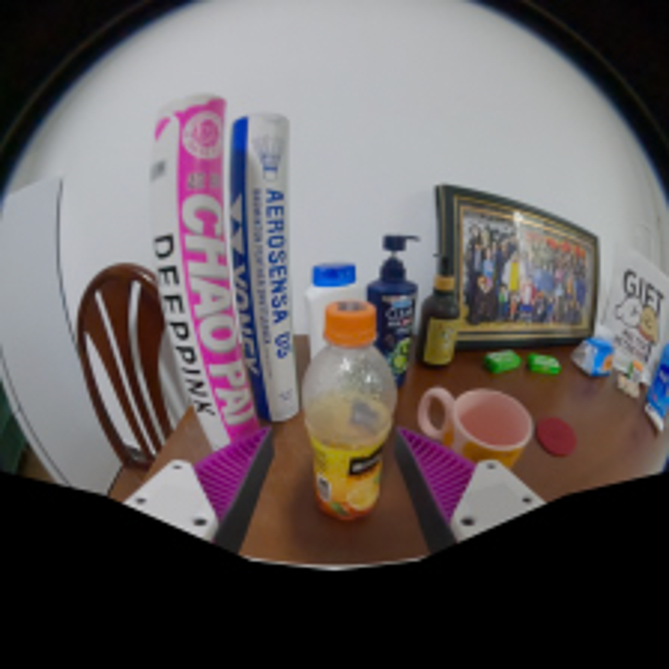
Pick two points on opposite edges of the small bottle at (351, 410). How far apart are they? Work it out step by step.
Real span ≈ 5.8 cm
Endpoints: (306, 410), (392, 410)
Span in pixels = 392 - 306 = 86 px
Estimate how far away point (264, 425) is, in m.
0.349
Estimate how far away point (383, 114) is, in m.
0.411
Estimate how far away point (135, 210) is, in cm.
46.5
